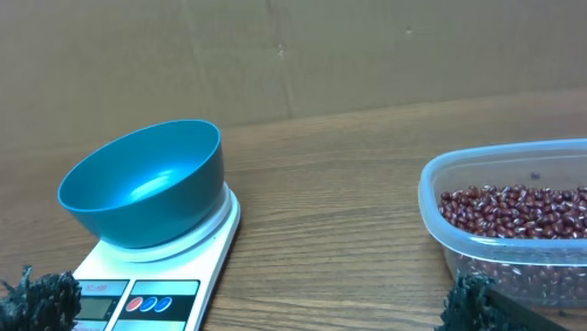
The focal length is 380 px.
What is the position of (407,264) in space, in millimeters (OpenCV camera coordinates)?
(96, 84, 333)

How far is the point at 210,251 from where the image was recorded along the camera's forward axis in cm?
35.8

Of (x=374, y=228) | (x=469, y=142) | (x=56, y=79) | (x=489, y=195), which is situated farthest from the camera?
(x=56, y=79)

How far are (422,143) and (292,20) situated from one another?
26.0 cm

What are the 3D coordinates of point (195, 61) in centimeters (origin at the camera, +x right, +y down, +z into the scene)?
(-16.5, -17.3, 62.0)

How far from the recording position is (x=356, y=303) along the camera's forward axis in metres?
0.309

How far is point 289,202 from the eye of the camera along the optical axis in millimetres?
441

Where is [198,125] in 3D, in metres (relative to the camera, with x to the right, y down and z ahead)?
(-0.110, -0.047, 0.432)

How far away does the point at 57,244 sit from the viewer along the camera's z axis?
0.458 metres

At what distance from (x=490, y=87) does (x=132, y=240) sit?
1.726 ft

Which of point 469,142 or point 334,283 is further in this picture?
point 469,142

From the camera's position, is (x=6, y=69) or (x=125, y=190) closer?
(x=125, y=190)

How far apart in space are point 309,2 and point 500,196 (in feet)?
1.238

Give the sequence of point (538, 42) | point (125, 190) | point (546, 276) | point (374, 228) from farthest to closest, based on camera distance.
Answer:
point (538, 42) → point (125, 190) → point (374, 228) → point (546, 276)

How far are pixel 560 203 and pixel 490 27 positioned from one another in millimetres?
325

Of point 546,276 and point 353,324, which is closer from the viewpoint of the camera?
point 546,276

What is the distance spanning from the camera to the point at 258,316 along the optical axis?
0.315 meters

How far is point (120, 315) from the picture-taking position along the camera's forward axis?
0.318m

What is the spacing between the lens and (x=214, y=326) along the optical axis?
1.027ft

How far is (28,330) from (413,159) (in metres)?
0.446

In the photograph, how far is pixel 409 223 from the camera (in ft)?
1.234

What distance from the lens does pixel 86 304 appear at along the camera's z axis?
334 millimetres

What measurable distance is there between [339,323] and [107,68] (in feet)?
1.930
